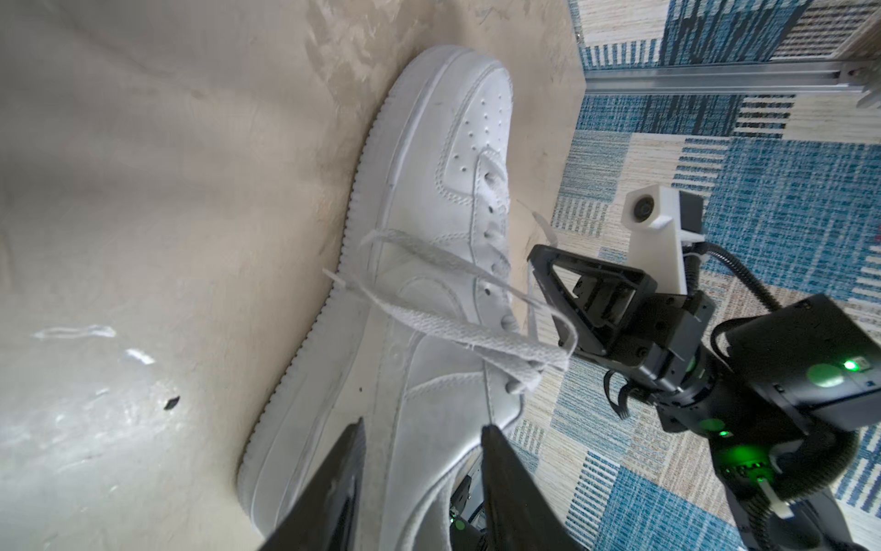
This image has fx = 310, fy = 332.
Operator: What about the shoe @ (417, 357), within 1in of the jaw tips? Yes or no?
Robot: no
